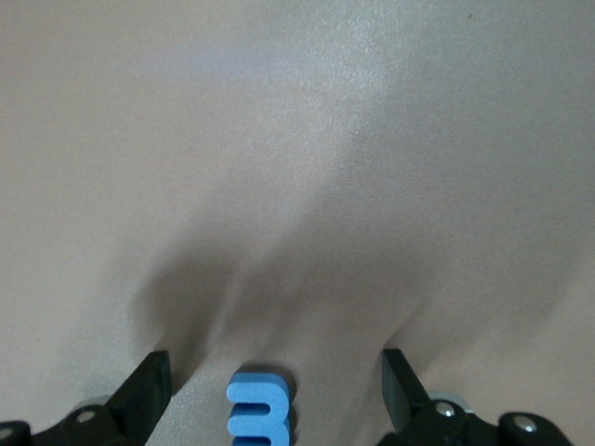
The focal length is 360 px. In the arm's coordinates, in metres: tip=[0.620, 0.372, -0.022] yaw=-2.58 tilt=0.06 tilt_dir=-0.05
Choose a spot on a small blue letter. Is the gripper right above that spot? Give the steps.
Small blue letter: at (258, 422)
Where the gripper would land: (275, 355)
Offset right in the image ≈ -0.005 m
Offset up in the image ≈ -0.015 m
Image right, in the arm's axes = (cos(yaw), sin(yaw)) = (cos(-2.58), sin(-2.58)) = (-0.846, -0.533)
Image up, in the arm's axes = (-sin(yaw), cos(yaw)) = (0.533, -0.846)
Move = offset right × image right + offset up × image up = -0.005 × (-0.846, -0.533) + (-0.015) × (0.533, -0.846) = (-0.004, 0.015) m
Goal = tip + move = (0.620, 0.372) + (-0.004, 0.015) = (0.616, 0.387) m
Length of the move = √((-0.004)² + 0.015²) = 0.016 m
Lined up (within 0.02 m)? 0.016 < 0.02, so yes
